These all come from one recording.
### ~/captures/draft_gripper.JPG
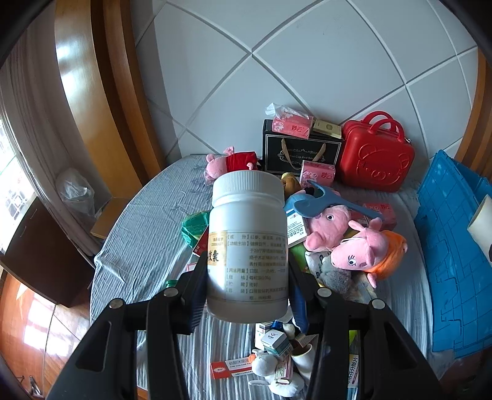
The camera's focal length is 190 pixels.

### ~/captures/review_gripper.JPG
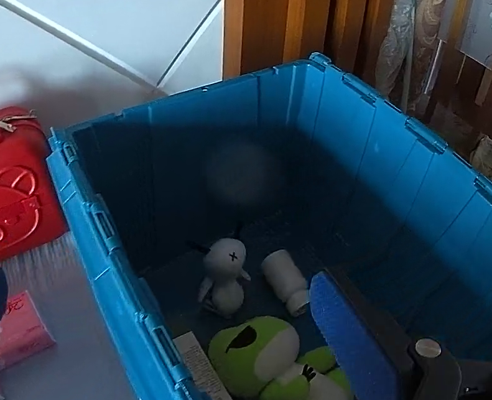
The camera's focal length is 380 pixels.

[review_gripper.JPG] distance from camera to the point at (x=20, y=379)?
The distance between the lens and the point at (x=20, y=379) is 45.5 centimeters.

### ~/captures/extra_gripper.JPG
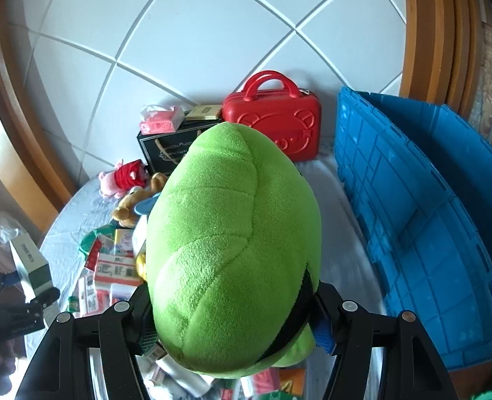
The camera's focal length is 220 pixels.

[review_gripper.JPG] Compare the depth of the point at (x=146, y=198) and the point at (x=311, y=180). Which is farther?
From the camera's viewpoint, the farther of the point at (x=146, y=198) and the point at (x=311, y=180) is the point at (x=311, y=180).

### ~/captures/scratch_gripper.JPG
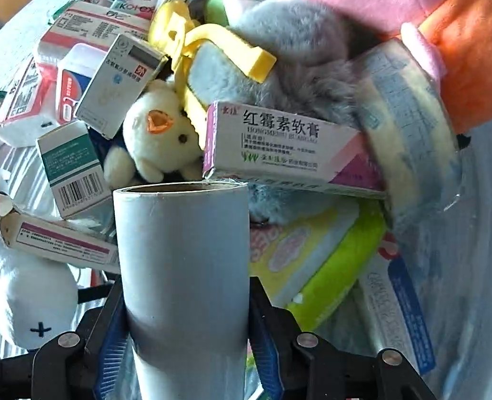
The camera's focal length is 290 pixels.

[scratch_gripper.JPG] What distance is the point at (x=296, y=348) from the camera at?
The distance from the camera to the point at (x=296, y=348) comes out to 7.6 centimeters.

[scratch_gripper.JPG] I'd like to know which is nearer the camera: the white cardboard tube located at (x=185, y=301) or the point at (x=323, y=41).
Of the white cardboard tube located at (x=185, y=301) and the point at (x=323, y=41), the lower depth value goes to the white cardboard tube located at (x=185, y=301).

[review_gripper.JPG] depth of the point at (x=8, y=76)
As far as I can tell, the point at (x=8, y=76) is 53.8 centimeters from the camera.

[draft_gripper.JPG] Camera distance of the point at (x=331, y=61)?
The z-distance from the camera to the point at (x=331, y=61) is 45.2 centimeters.

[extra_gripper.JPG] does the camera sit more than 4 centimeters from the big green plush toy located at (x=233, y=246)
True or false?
True

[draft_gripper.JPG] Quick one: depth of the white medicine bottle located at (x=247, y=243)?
Looking through the camera, the white medicine bottle located at (x=247, y=243) is about 8.8 centimeters away.

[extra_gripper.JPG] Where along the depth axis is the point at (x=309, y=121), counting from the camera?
From where the picture was taken, the point at (x=309, y=121) is about 59.9 centimeters away.

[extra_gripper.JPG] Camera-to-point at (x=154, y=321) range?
The distance between the lens and the point at (x=154, y=321) is 7.5 centimeters.

